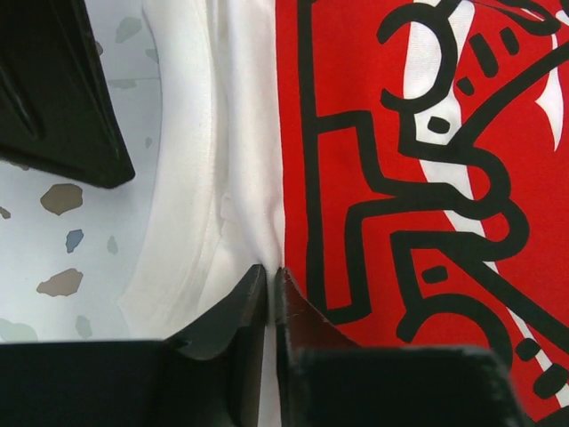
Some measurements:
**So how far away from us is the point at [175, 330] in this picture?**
17.1 cm

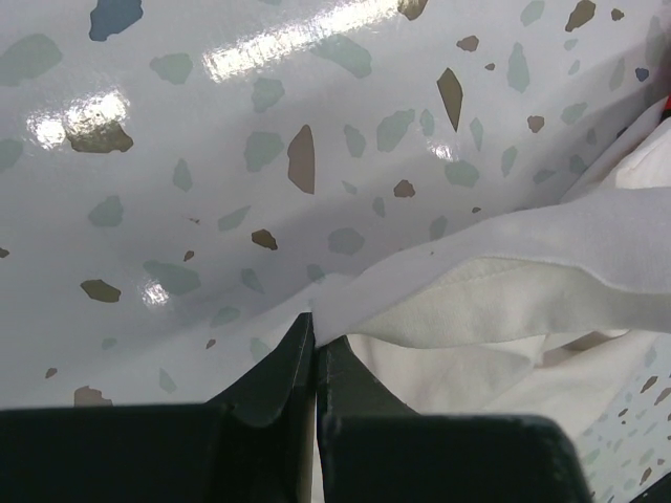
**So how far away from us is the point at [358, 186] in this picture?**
18.0 cm

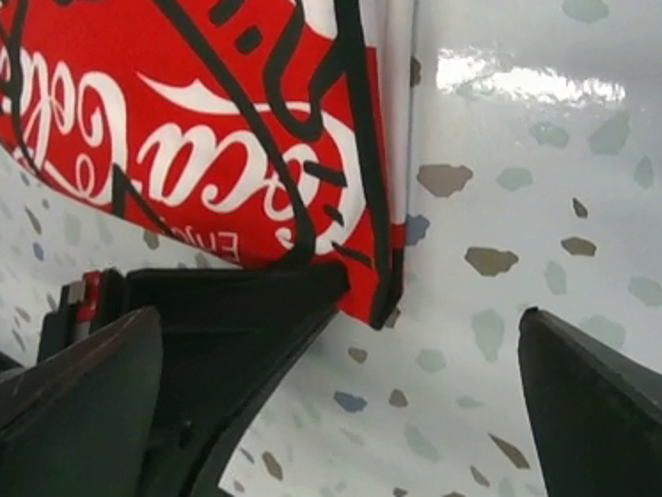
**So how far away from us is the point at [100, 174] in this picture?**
30.4 cm

